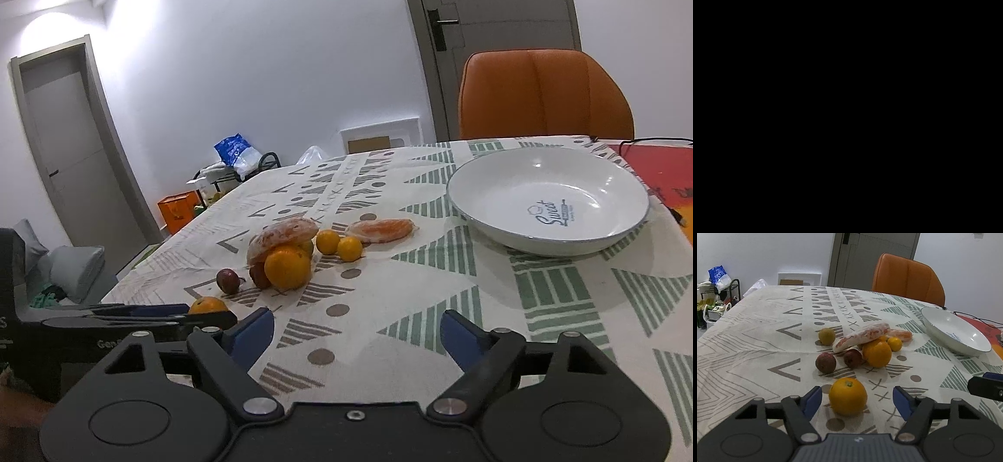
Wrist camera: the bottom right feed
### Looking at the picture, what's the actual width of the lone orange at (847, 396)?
~3.8 centimetres

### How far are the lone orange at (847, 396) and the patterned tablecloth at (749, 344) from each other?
~17.9 centimetres

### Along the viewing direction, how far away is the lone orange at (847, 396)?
~14.8 centimetres

